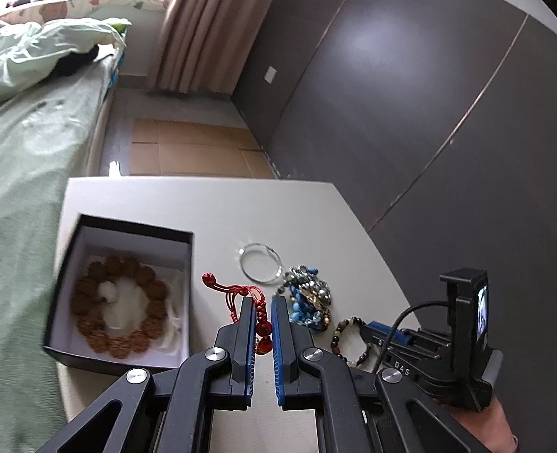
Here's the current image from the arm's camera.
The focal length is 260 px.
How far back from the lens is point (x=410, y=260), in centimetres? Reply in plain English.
68.5 centimetres from the camera.

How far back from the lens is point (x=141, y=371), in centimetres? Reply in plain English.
6.3 centimetres from the camera.

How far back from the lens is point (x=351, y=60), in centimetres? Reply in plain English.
80.4 centimetres from the camera.

